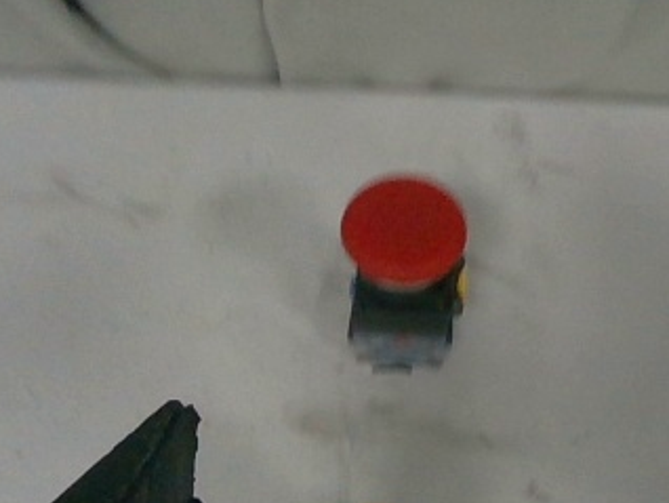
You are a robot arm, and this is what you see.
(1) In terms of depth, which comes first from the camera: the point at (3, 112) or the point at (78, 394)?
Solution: The point at (78, 394)
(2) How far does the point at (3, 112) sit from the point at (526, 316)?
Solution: 24.2 cm
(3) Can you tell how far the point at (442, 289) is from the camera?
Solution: 26.8 cm
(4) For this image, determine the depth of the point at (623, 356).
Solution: 30.5 cm
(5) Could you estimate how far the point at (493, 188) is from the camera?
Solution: 34.5 cm
